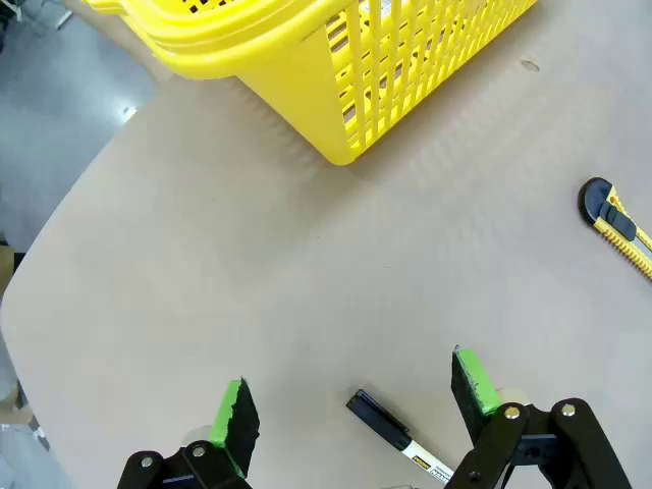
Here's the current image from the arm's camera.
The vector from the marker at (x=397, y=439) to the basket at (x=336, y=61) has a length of 22.1 cm.
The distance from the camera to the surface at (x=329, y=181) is 26.1 cm.
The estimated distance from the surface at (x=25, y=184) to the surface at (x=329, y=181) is 217.4 cm.
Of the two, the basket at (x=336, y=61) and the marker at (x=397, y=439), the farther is the marker.
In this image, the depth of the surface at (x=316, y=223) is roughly 25.8 cm.
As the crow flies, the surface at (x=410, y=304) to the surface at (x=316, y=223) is 8.5 cm.
